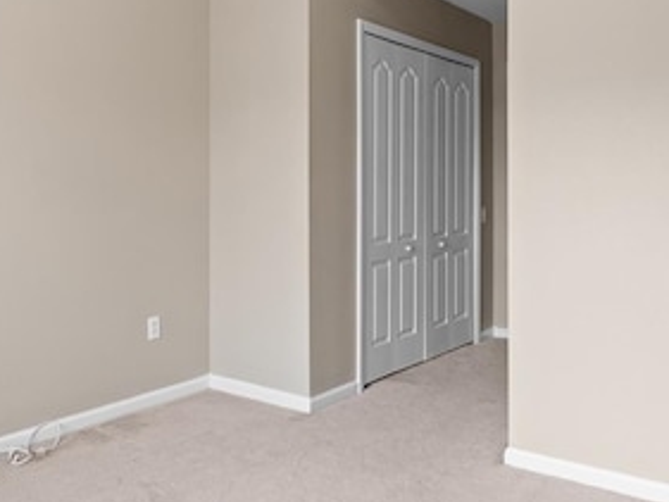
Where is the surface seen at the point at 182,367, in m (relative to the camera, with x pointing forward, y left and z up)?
(4.04, 0.85, -0.63)

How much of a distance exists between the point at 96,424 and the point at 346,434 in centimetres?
121

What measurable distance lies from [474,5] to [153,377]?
10.5 ft

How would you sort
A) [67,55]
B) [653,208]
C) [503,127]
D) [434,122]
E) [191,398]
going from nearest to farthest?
[653,208]
[67,55]
[191,398]
[434,122]
[503,127]

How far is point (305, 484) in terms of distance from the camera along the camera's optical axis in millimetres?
2936

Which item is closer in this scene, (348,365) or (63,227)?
(63,227)

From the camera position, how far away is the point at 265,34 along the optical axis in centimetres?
379

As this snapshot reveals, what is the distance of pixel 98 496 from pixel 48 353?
0.85m

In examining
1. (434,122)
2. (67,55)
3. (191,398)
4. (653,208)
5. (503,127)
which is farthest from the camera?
(503,127)

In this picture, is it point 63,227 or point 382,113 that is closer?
point 63,227

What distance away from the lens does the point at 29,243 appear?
3.22m

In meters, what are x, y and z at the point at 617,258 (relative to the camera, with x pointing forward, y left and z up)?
(2.86, -1.07, -0.02)

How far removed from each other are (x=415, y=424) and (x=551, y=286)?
1.07 metres

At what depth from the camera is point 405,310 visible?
460 centimetres

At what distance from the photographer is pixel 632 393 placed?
9.44ft

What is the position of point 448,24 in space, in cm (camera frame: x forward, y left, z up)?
(485, -76, 154)

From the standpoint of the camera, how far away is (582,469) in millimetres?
2997

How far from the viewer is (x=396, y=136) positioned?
4364 mm

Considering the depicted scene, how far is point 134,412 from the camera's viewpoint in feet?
12.3

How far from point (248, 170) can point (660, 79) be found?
208cm

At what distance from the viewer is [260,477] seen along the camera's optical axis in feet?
9.80

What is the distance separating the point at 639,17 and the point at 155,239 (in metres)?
2.49

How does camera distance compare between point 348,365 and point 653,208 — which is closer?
point 653,208
